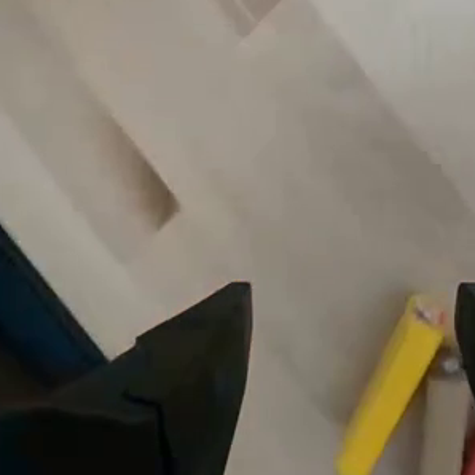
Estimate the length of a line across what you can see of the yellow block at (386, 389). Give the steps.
True size ≈ 1.5 cm
Edge pixels: (372, 382), (409, 401)
Size in the image = √((409 − 372)² + (401 − 382)²) = 42 px
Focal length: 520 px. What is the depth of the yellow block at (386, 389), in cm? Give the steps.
Distance = focal length × true size / size in the image = 520 × 1.5 / 42 = 18.6 cm
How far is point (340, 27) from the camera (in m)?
0.18
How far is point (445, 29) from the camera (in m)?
0.17
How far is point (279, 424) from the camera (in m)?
0.24
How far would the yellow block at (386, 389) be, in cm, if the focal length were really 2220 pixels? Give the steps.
Distance = focal length × true size / size in the image = 2220 × 1.5 / 42 = 79.3 cm
